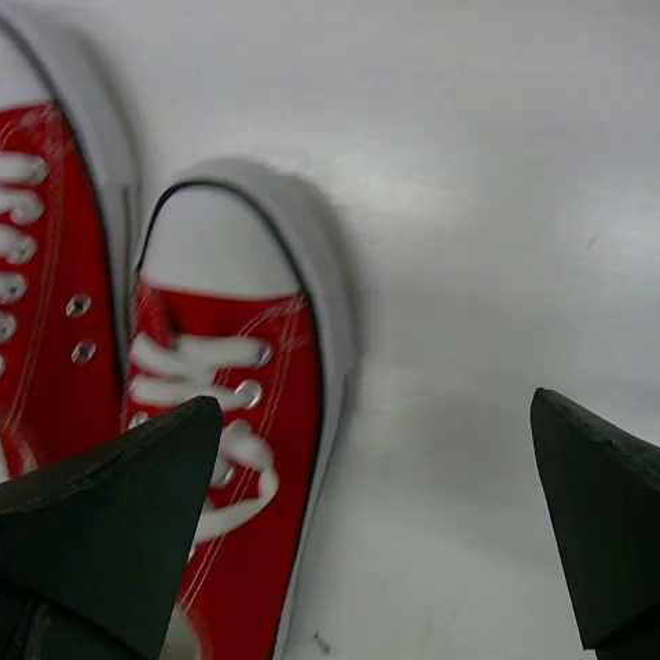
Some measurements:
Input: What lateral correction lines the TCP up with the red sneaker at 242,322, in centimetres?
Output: Around 5.1 centimetres to the left.
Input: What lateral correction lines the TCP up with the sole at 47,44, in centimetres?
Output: Around 13.5 centimetres to the left.
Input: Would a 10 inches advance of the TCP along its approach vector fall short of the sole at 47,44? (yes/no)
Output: No.
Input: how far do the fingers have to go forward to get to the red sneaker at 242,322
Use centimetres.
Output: Looks like 5.3 centimetres.
